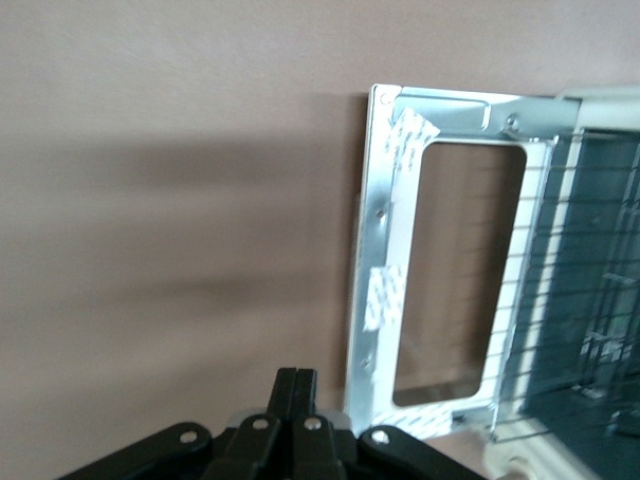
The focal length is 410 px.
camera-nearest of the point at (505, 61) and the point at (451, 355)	the point at (505, 61)
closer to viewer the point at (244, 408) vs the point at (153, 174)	the point at (153, 174)
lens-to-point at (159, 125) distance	0.26m
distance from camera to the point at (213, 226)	0.29m
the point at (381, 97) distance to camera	0.26m
